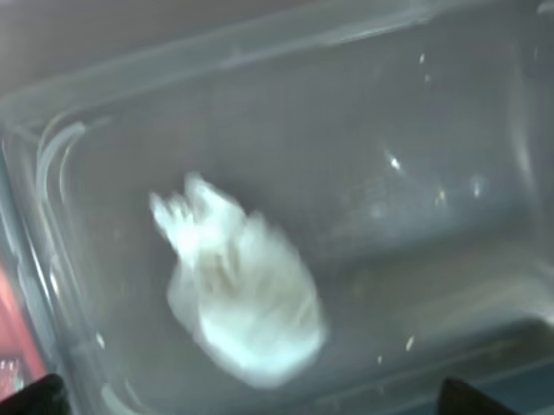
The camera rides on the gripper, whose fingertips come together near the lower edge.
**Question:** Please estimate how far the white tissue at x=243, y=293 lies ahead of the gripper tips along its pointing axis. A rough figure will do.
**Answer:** Approx. 10 centimetres.

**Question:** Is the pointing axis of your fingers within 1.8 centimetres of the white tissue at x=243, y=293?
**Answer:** no

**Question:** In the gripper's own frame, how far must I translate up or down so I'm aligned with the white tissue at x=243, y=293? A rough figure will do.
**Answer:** 3 centimetres down.

